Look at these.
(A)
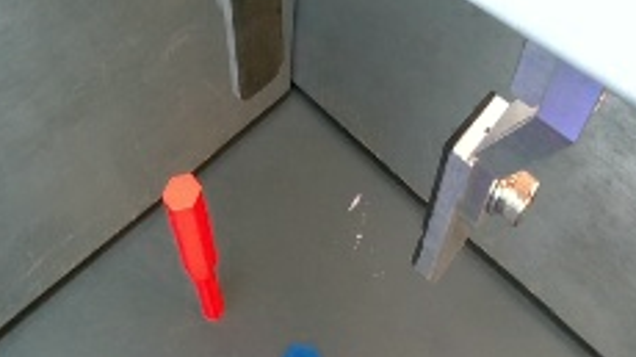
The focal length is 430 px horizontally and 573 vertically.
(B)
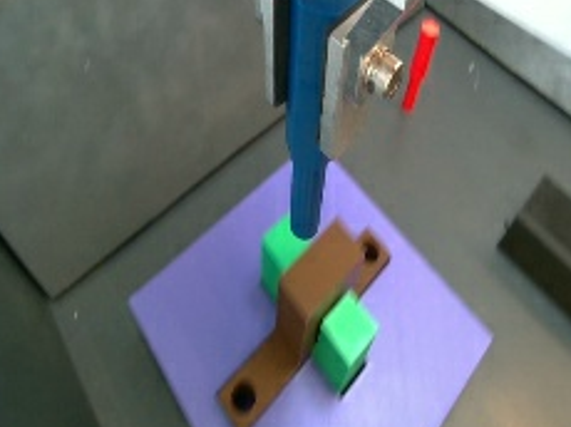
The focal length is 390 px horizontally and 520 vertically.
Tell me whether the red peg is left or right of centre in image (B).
right
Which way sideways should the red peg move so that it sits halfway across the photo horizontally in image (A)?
right
